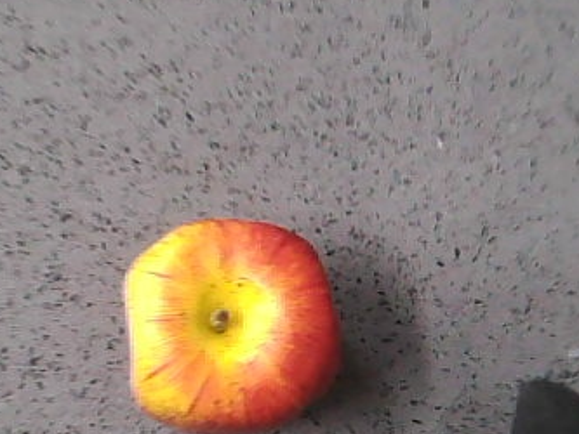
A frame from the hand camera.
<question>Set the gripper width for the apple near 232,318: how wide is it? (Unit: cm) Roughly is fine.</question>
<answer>6 centimeters.</answer>
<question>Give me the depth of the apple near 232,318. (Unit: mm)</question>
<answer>249 millimeters.</answer>
